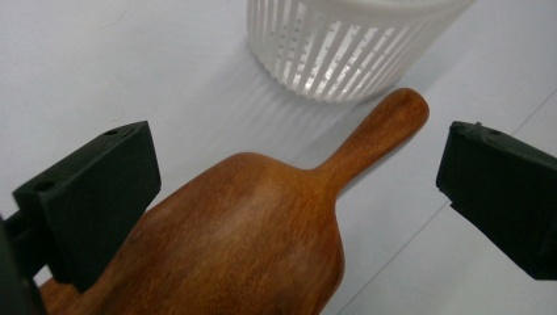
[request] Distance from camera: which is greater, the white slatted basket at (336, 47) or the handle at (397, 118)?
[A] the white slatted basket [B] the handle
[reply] B
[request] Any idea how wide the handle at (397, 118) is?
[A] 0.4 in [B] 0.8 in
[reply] B
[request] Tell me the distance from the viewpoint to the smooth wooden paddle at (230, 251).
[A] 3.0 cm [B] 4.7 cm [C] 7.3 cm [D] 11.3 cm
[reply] D
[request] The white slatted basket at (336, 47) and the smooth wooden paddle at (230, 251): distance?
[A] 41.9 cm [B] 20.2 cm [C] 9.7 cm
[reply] C
